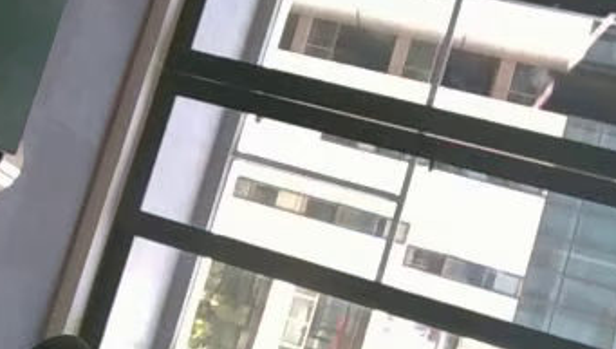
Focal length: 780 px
Prompt: What's the camera's distance to the surface at (31, 319) in metres? Just the number.
Response: 2.14

Prompt: What distance separates the surface at (499, 80) from the surface at (132, 165) in metres? Just the number.
Response: 1.26

Prompt: Compute the depth of the surface at (499, 80) in camera coordinates. (Unit: metres) Just the number.
Response: 2.76

Prompt: If I'm looking through this camera, how far away is the surface at (132, 165) in metres? Just the number.
Response: 2.51

Prompt: Please report the distance between the lens and the surface at (602, 342). (Unit: metres) Just the number.
Response: 2.51

Prompt: How far from the surface at (105, 132) is the surface at (382, 292) in metres? Just the number.
Response: 1.05

Prompt: If I'm looking through this camera, how far away is the surface at (382, 292) in metres? Just the number.
Response: 2.64

